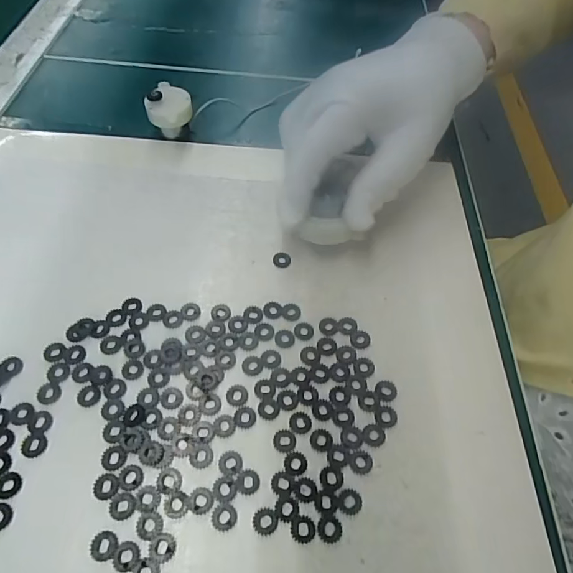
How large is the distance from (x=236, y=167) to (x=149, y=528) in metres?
0.224

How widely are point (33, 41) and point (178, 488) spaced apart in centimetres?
39.6

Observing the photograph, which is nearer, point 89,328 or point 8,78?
point 89,328

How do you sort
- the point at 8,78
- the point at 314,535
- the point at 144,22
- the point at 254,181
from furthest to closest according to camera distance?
the point at 144,22, the point at 8,78, the point at 254,181, the point at 314,535

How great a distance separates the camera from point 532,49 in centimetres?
31.7

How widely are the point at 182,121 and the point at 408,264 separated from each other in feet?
0.608

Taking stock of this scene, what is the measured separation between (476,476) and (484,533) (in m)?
0.023

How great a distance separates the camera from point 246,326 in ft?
0.790

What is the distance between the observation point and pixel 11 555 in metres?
0.177

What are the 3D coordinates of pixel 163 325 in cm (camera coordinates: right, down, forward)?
(-6.7, 2.1, 23.7)

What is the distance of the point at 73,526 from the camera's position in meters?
0.184

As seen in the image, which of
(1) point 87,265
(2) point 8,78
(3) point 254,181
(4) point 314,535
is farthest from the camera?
(2) point 8,78

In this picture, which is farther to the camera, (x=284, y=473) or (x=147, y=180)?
(x=147, y=180)

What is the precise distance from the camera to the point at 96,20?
41.2cm

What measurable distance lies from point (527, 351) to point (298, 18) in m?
0.375

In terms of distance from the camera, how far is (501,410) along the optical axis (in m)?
0.218

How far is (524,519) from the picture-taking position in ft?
0.628

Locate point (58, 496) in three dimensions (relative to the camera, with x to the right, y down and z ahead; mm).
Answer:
(-98, 90, 189)

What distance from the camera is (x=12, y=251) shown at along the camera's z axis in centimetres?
25.5

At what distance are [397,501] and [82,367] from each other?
0.532ft

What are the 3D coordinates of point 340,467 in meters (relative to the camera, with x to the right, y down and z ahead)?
(0.024, 0.082, 0.203)

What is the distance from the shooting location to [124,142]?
31.7cm

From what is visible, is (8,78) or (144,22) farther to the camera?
(144,22)
